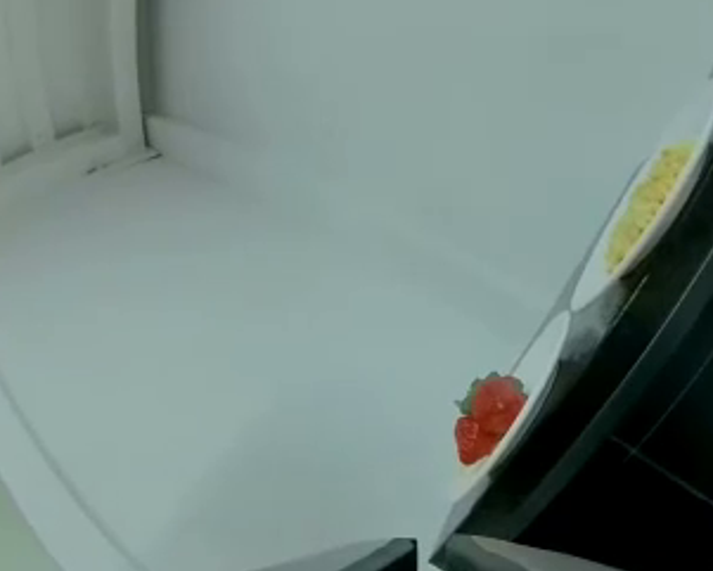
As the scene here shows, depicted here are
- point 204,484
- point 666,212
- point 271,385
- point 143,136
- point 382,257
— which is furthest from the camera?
point 143,136

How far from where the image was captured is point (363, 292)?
1.016m

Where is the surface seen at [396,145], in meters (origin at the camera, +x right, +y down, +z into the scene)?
(0.092, -0.353, 0.899)

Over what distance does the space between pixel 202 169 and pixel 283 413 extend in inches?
42.92

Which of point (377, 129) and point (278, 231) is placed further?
point (278, 231)

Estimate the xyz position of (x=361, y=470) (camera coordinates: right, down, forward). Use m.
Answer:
(-0.001, 0.354, 0.635)

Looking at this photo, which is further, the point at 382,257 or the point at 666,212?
the point at 382,257

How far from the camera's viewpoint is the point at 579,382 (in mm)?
150

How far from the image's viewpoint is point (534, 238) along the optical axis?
0.769 m

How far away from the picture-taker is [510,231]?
0.801 metres

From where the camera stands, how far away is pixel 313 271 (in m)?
1.061

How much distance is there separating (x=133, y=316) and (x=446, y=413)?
80.4cm

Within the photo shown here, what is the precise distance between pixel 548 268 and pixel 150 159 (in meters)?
1.607

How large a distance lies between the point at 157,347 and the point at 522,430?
2.787ft

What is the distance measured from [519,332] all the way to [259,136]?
997 millimetres

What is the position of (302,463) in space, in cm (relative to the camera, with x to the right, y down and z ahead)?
(-11.5, 33.3, 63.6)

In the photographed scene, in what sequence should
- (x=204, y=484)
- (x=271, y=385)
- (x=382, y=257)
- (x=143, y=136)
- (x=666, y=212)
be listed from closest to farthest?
1. (x=666, y=212)
2. (x=204, y=484)
3. (x=271, y=385)
4. (x=382, y=257)
5. (x=143, y=136)

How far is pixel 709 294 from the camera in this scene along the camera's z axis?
0.383 feet

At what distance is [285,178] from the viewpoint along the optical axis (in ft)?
3.832

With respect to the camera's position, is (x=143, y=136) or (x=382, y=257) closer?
(x=382, y=257)

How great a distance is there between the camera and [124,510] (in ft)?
1.735

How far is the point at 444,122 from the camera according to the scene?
2.631 ft

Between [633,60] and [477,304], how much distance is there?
0.663m
